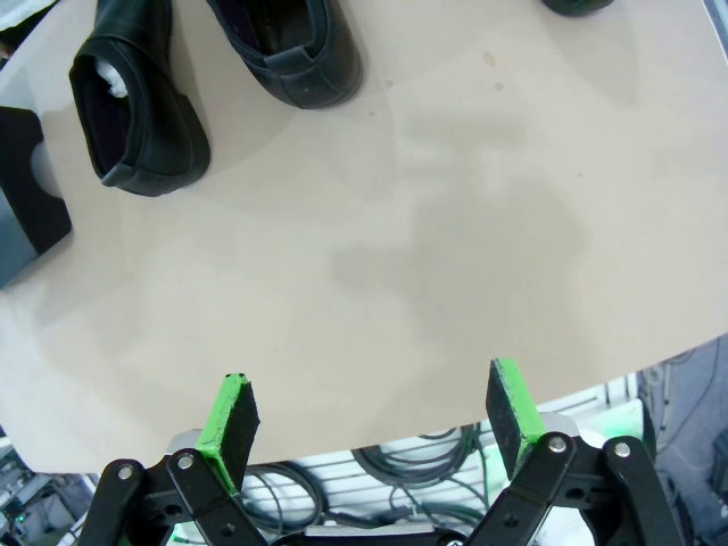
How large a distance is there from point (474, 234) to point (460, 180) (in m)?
0.043

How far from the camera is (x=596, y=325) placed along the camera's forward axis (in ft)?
1.000

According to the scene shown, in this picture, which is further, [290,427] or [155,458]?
[155,458]

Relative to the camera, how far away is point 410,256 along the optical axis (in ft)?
1.045

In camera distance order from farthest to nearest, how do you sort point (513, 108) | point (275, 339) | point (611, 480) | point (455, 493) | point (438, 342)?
point (455, 493), point (275, 339), point (438, 342), point (513, 108), point (611, 480)

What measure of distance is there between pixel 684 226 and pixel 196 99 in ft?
1.403

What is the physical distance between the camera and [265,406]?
1.270ft

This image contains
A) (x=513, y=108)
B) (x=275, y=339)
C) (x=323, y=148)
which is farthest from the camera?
(x=275, y=339)

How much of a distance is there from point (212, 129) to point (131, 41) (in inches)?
4.21

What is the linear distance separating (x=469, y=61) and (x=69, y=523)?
134.44 inches

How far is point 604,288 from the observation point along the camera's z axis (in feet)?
0.969

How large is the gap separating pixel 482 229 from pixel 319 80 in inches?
6.34

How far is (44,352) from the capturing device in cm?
44.6

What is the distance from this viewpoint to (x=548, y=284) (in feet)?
0.996

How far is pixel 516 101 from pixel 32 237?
1.513ft

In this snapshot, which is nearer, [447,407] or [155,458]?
[447,407]

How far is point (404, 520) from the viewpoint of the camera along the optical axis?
0.576m

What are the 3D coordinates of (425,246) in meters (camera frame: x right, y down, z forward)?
(0.048, -0.030, 0.314)

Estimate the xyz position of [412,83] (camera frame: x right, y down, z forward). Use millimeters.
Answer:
(36, -149, 280)

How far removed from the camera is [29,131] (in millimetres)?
331

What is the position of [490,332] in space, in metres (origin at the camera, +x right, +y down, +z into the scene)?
(0.103, 0.039, 0.324)

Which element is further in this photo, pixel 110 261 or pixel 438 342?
pixel 110 261

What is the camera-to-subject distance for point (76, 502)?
7.147 feet
